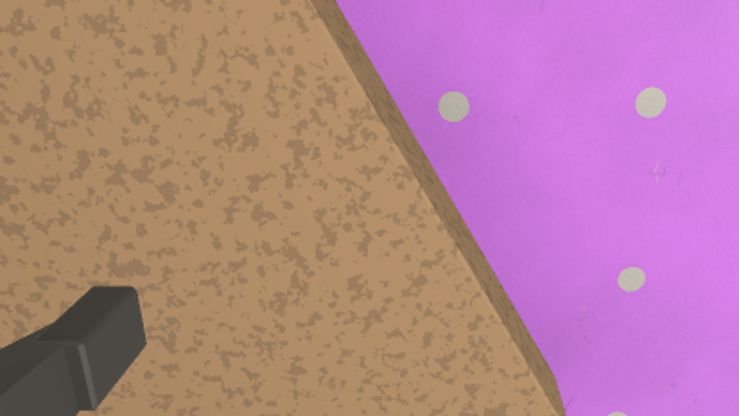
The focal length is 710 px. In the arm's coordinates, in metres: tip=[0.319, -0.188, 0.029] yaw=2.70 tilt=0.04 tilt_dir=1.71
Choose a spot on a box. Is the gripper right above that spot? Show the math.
Box: pixel (232, 217)
Spot straight below the gripper: (437, 147)
Offset right in the image ≈ -0.046 m
Offset up in the image ≈ -0.007 m
Image right, in the arm's axes = (cos(yaw), sin(yaw)) = (cos(2.70), sin(2.70)) = (-0.904, 0.427)
Image up, in the arm's axes = (-sin(yaw), cos(yaw)) = (-0.427, -0.904)
Move = offset right × image right + offset up × image up = -0.046 × (-0.904, 0.427) + (-0.007) × (-0.427, -0.904) = (0.045, -0.013) m
Goal = tip + move = (0.319, -0.188) + (0.045, -0.013) = (0.364, -0.201) m
Length of the move = √(0.045² + (-0.013)²) = 0.047 m
Lined up (within 0.02 m)? 0.047 ≥ 0.02, so no
